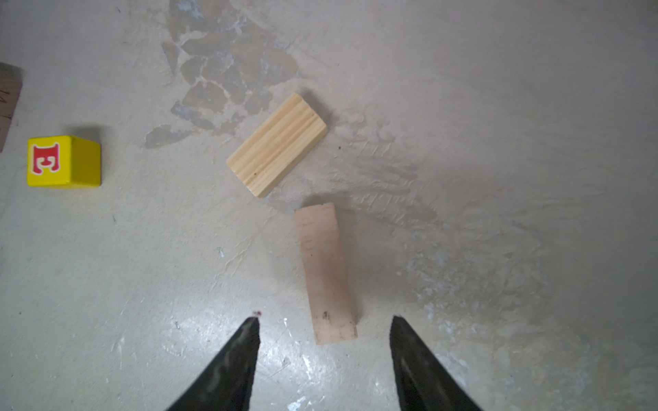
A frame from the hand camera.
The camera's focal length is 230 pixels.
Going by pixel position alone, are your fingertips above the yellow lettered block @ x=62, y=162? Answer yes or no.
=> No.
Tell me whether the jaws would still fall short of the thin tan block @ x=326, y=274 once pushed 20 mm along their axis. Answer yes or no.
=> Yes.
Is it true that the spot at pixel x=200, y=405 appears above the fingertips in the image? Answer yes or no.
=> No.
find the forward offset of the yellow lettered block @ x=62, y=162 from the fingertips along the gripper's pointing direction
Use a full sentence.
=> Moving straight along its axis, the tool tip reaches the level of the yellow lettered block @ x=62, y=162 after 7.7 cm.
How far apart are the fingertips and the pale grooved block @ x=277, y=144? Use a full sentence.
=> The straight-line distance between the gripper tips and the pale grooved block @ x=277, y=144 is 9.9 cm.
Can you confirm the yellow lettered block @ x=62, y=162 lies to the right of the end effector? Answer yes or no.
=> No.
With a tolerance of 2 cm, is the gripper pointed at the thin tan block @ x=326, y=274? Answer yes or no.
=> Yes.
